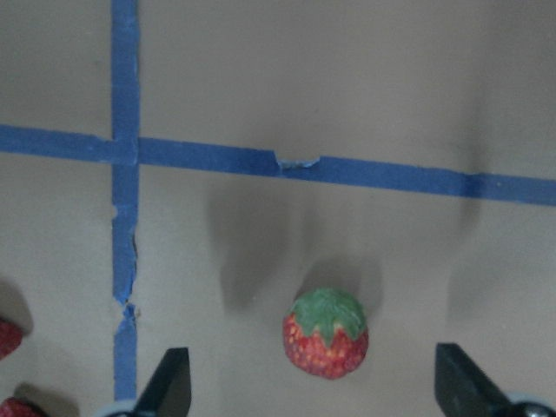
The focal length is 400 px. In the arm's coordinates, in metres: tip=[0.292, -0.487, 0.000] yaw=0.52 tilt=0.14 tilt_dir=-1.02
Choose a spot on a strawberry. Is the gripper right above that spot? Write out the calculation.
Strawberry: at (325, 332)
Spot straight below the gripper: (310, 354)
Offset right in the picture ≈ 0.005 m
Offset up in the picture ≈ 0.017 m
Picture right, in the arm's axes = (cos(yaw), sin(yaw)) = (cos(0.52), sin(0.52)) = (0.868, 0.497)
Picture up, in the arm's axes = (-sin(yaw), cos(yaw)) = (-0.497, 0.868)
Move = offset right × picture right + offset up × picture up = 0.005 × (0.868, 0.497) + 0.017 × (-0.497, 0.868) = (-0.004, 0.017) m
Target = tip + move = (0.292, -0.487) + (-0.004, 0.017) = (0.288, -0.470) m
Length of the move = √((-0.004)² + 0.017²) = 0.017 m
Lined up (within 0.02 m)? 0.017 < 0.02, so yes
